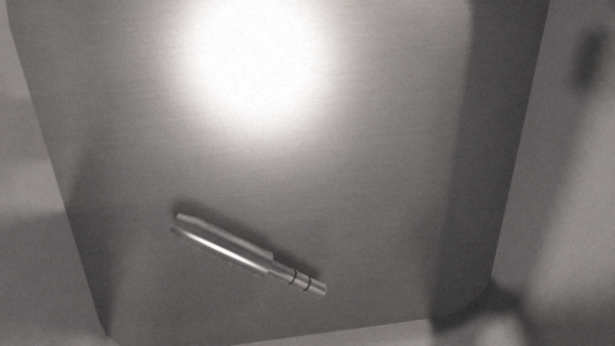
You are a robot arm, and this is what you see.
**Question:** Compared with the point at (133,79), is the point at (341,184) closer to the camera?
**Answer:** No.

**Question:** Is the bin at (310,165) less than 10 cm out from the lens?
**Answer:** No.

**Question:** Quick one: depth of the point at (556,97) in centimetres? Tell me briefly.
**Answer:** About 17.8 cm from the camera.

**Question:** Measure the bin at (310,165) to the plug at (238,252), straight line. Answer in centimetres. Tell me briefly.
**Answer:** Close to 4.3 cm.

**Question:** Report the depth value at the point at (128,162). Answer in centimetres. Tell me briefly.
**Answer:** Maybe 18.1 cm.

